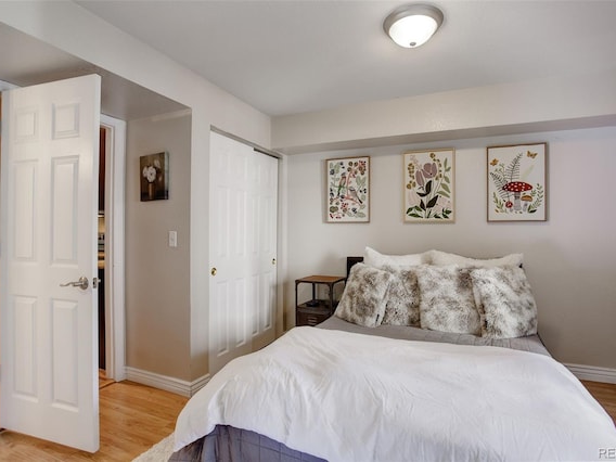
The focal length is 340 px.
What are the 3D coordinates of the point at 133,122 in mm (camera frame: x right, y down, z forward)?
(-1387, -871, 2804)

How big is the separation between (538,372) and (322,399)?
919 mm

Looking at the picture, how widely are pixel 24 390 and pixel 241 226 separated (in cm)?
179

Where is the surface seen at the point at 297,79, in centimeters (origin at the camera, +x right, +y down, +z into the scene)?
(-7, -114, 261)

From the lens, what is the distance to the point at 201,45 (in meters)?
2.15

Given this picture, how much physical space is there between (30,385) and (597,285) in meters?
3.95

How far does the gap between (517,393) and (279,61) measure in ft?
7.46

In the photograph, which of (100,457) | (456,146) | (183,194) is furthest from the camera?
(456,146)

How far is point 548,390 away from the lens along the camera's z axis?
1.27 meters

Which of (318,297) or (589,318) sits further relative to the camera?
(318,297)

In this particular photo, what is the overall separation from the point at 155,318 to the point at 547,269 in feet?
10.4

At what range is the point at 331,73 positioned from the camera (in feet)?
8.15

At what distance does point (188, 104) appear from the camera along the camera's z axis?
97.8 inches

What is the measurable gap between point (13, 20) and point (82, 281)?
125 centimetres

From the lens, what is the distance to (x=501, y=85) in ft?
8.53

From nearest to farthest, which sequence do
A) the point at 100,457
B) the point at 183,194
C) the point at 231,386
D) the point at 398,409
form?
the point at 398,409, the point at 231,386, the point at 100,457, the point at 183,194

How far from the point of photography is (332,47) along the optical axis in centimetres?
213

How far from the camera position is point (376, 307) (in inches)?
96.6

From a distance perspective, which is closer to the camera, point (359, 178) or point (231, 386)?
point (231, 386)

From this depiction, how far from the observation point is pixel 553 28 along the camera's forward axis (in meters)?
1.88

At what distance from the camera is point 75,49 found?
1811 mm

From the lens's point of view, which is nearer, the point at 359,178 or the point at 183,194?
the point at 183,194

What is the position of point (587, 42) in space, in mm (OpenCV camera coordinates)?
(1680, -1131, 2002)
